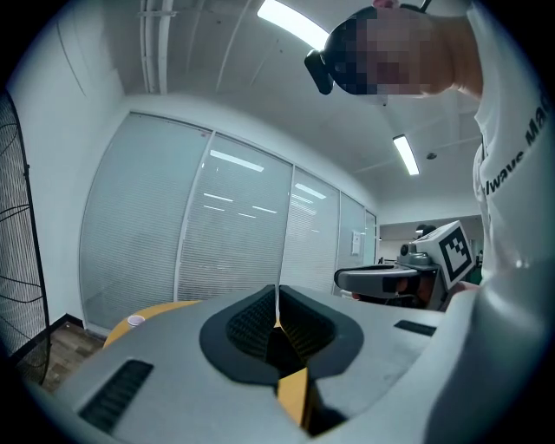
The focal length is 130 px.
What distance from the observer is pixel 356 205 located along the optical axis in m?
2.65

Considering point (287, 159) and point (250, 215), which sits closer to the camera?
point (250, 215)

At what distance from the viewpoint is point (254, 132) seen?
4.943 feet

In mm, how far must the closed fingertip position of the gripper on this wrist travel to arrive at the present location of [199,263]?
1278

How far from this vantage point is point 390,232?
348.8 cm

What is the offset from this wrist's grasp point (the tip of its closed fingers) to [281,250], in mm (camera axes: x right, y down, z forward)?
(52, 287, 1454)

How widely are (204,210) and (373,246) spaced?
3.89m

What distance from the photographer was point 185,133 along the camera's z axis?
1.07 m

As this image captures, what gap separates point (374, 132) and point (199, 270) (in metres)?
3.65

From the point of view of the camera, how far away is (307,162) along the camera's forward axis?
6.370 feet

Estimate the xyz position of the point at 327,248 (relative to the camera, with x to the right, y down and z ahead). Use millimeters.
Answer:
(820, 423, 2002)

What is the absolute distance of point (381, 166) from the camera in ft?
8.01

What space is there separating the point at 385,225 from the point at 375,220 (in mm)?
345

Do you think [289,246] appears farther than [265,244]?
Yes

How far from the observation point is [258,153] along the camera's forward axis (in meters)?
1.51

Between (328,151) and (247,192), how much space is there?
1.92m

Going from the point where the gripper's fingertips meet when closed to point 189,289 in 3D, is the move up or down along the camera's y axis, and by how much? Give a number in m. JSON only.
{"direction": "down", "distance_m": 0.580}

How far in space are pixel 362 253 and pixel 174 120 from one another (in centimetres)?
398.3

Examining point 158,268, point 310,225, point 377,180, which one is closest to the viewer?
point 158,268

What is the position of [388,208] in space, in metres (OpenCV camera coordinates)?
(3.338, -0.412, 3.203)

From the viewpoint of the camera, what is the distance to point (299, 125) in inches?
77.08

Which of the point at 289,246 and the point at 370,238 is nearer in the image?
the point at 289,246

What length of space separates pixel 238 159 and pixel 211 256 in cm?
109.3

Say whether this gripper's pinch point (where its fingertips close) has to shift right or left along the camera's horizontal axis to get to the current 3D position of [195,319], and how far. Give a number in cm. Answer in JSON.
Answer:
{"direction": "left", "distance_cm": 5.1}

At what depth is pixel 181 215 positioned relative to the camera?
41.38 inches

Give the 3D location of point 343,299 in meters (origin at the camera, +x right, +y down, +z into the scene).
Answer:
(0.042, 0.048, 0.069)

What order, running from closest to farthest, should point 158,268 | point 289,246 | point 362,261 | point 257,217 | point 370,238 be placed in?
1. point 158,268
2. point 257,217
3. point 289,246
4. point 362,261
5. point 370,238
